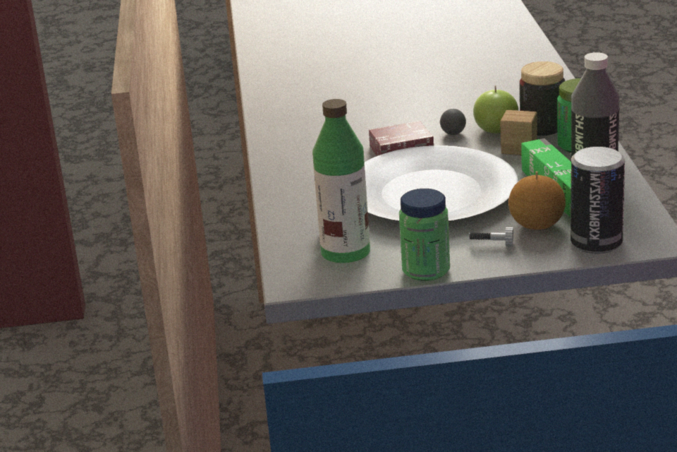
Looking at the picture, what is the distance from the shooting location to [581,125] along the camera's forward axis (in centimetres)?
190.6

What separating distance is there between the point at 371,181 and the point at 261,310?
1.580 metres

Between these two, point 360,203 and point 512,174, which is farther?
point 512,174

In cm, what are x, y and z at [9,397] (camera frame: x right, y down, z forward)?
(-76.0, 39.7, 326.5)

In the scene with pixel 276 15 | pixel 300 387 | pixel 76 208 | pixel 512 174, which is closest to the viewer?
pixel 300 387

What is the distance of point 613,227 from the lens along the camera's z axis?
1.772m

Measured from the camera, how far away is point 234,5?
2.760 meters

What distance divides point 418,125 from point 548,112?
193 mm

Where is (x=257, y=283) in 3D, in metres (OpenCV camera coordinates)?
(-0.204, 0.144, 3.541)

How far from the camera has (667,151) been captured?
418.3 cm

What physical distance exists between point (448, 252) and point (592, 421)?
1.289 feet

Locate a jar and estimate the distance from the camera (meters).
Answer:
(424, 234), 1.722 meters

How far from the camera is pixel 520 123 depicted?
2039 millimetres

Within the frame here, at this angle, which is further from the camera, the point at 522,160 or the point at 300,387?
the point at 522,160

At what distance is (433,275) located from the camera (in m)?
1.749

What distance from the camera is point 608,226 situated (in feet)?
5.801

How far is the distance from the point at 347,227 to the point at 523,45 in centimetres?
79.9

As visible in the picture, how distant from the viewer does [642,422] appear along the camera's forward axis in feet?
4.673
